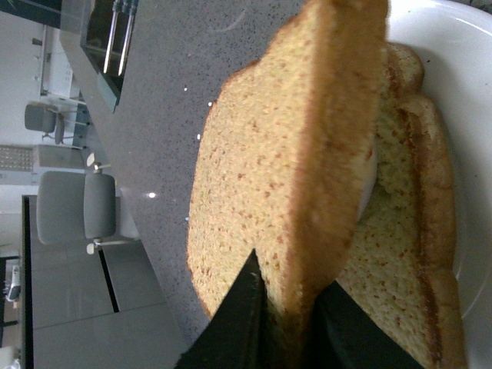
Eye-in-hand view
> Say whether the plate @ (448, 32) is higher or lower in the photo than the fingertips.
Higher
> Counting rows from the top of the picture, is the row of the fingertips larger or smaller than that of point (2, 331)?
Smaller
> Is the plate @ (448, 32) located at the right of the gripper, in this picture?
Yes
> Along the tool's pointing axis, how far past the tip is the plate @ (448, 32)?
~6.4 centimeters
